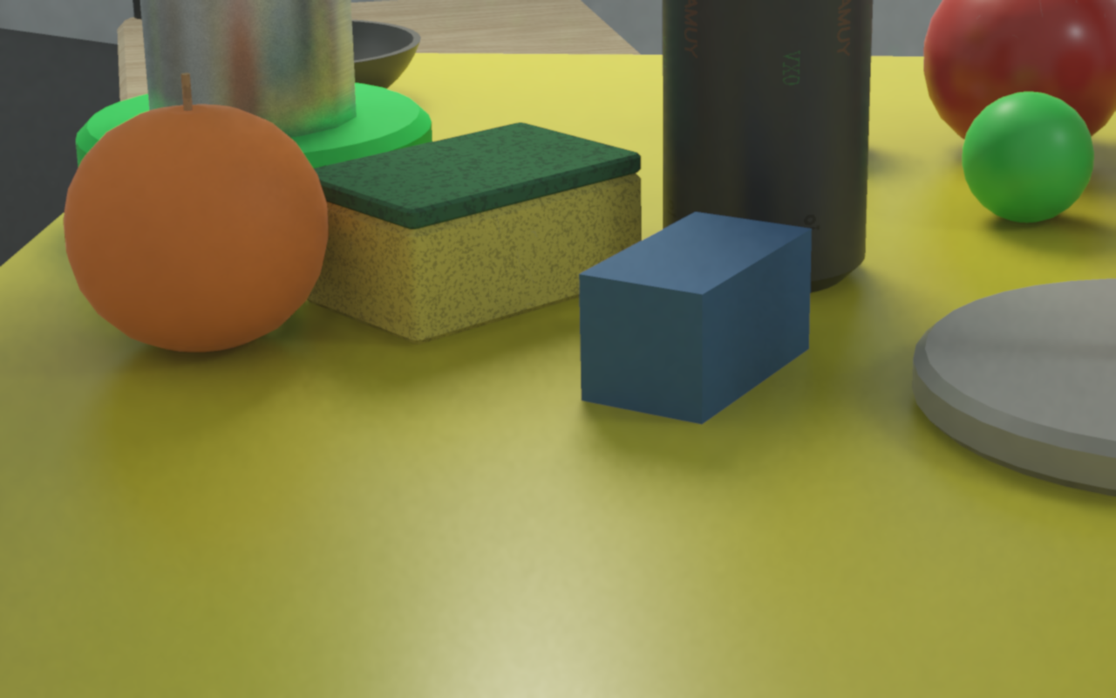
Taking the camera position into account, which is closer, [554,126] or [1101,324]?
[1101,324]

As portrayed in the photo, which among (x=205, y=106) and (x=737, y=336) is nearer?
(x=737, y=336)

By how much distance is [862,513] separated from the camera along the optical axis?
51.4cm

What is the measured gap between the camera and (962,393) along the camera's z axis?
54.7cm

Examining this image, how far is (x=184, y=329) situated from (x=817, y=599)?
21.3 centimetres

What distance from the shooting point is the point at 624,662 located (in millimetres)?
447

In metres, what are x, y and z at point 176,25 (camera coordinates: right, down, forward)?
(-0.122, -0.104, 0.708)

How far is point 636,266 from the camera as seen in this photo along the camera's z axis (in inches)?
22.81

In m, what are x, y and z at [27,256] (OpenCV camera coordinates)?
(-0.173, -0.030, 0.719)

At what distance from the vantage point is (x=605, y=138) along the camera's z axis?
2.790 feet

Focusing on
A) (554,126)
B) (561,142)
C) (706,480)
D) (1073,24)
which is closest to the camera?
(706,480)

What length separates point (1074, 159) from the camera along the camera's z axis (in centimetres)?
71.1

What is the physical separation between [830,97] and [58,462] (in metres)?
0.246

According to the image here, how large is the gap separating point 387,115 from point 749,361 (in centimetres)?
20.7

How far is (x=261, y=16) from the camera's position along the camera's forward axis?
0.702 m

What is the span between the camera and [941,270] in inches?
27.00

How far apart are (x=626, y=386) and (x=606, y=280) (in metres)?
0.029

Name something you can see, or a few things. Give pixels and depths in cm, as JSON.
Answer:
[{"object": "sponge", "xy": [472, 228], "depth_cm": 63.0}]
